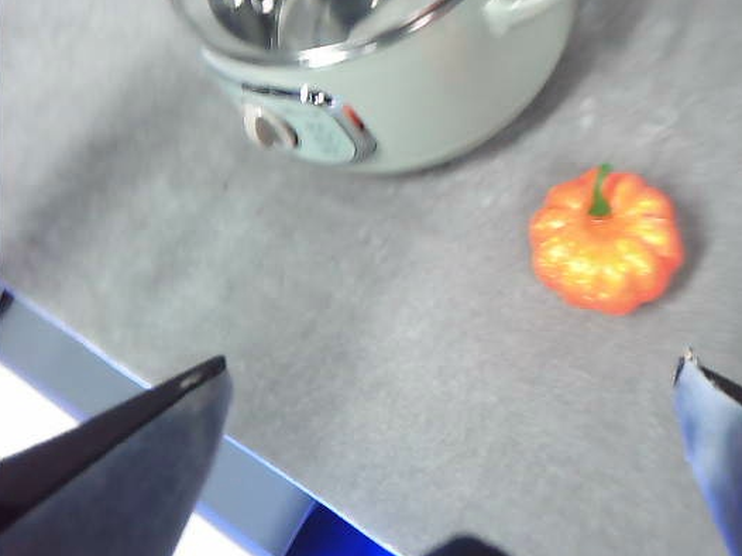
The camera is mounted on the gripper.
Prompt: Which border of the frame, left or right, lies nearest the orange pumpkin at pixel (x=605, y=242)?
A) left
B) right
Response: B)

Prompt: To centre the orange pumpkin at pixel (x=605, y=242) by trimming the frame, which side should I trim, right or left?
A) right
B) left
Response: B)

